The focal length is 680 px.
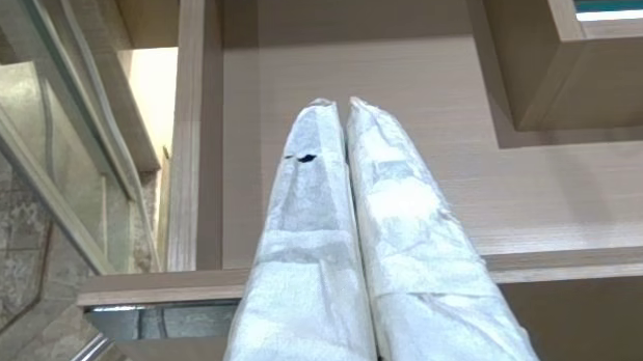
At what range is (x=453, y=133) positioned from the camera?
0.562m

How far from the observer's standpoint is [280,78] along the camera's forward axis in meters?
0.586

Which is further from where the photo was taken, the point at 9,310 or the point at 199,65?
the point at 9,310

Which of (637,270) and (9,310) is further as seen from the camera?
(9,310)

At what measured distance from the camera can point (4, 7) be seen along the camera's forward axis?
1.482 ft

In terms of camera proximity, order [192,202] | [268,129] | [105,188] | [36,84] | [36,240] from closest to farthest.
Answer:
[192,202] → [36,84] → [268,129] → [105,188] → [36,240]

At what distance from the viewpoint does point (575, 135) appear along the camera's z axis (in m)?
0.565

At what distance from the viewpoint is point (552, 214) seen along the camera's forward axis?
1.741 ft

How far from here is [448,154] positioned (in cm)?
55.4

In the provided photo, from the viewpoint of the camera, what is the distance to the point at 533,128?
56.2 cm

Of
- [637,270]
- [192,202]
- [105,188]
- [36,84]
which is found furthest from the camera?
[105,188]

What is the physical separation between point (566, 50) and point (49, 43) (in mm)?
389

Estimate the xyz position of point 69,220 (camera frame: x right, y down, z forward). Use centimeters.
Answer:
(-20.1, 3.2, 53.1)

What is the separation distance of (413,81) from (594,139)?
0.501 feet

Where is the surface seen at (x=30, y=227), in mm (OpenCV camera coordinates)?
(-329, 53, 752)

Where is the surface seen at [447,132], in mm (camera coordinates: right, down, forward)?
(102, -40, 563)

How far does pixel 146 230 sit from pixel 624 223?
0.469 meters

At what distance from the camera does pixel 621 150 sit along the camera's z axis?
55.7cm

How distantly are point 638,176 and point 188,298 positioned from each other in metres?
0.398

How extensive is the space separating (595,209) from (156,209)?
1.492ft

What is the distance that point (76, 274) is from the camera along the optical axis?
73.3cm

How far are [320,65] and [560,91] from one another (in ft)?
0.647

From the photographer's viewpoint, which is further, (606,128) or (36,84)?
(606,128)
